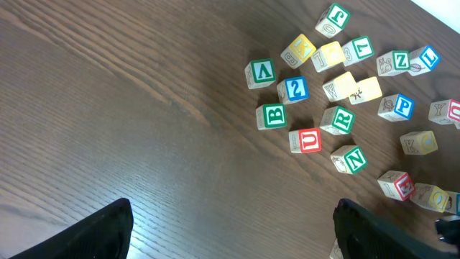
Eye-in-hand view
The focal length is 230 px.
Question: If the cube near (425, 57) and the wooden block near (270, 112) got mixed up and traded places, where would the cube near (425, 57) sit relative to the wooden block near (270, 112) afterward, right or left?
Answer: left

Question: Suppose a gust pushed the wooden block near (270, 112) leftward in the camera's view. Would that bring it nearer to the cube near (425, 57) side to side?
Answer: no

